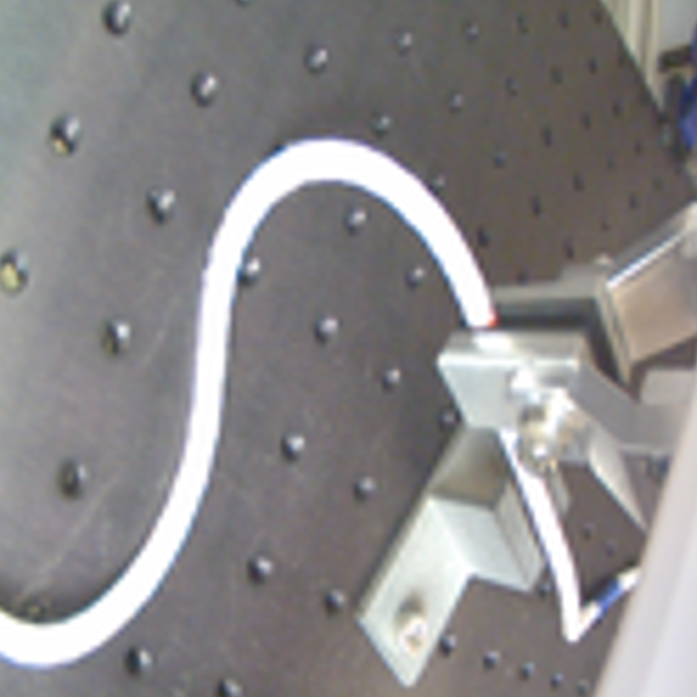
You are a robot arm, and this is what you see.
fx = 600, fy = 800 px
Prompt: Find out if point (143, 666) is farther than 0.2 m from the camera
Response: Nope.

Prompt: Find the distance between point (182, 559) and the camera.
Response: The camera is 13.1 cm from point (182, 559).

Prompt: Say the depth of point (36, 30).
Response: It's about 11.2 cm away.

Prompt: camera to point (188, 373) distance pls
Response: Estimated at 13.3 cm.

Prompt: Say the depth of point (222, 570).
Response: I'd say 13.7 cm.

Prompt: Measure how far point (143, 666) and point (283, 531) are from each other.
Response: Around 4.3 cm, point to point.

